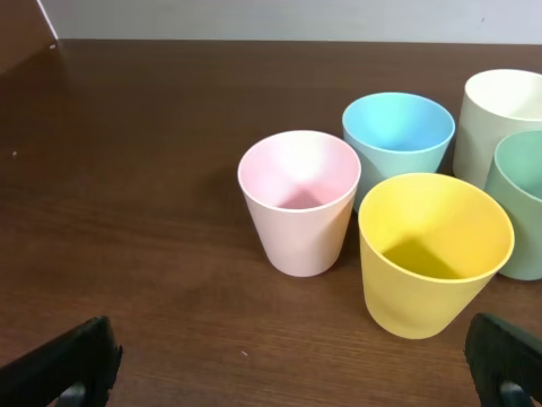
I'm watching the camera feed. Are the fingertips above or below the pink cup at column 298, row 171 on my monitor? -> In the 2D image, the fingertips are below the pink cup at column 298, row 171.
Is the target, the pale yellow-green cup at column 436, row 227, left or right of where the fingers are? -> Easy: right.
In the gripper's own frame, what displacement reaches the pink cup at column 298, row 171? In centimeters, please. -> It's 0.2 centimeters right, 2.4 centimeters down and 18.0 centimeters forward in the gripper's frame.
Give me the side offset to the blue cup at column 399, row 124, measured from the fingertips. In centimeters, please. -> My estimate is 8.2 centimeters right.
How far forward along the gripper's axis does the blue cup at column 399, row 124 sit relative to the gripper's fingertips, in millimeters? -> 222 millimeters in the pointing direction.
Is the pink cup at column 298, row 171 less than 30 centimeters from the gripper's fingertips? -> yes
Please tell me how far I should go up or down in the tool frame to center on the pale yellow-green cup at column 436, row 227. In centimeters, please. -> It's 4.3 centimeters down in the gripper's frame.
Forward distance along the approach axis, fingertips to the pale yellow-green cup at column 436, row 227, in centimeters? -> 13.2 centimeters ahead.
